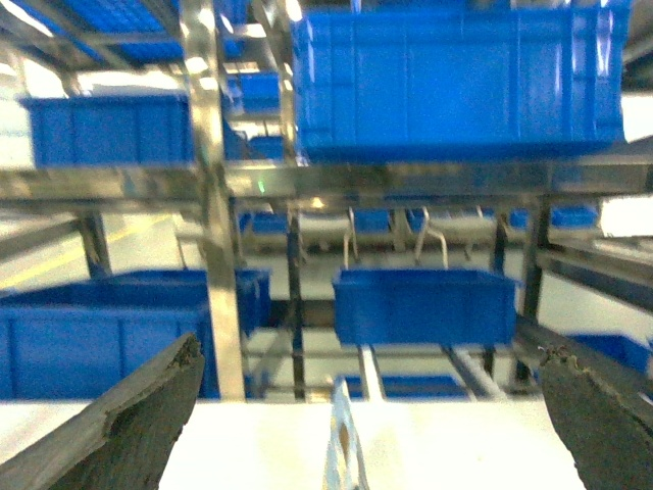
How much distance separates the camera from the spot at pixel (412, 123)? About 50.7 centimeters.
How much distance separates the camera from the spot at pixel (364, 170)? About 50.6 centimeters.
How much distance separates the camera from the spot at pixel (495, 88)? About 50.1 centimeters.
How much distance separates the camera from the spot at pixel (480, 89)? About 50.2 centimeters.
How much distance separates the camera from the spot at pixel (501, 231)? About 128.3 centimeters.
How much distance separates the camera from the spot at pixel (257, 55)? About 115.1 centimeters.
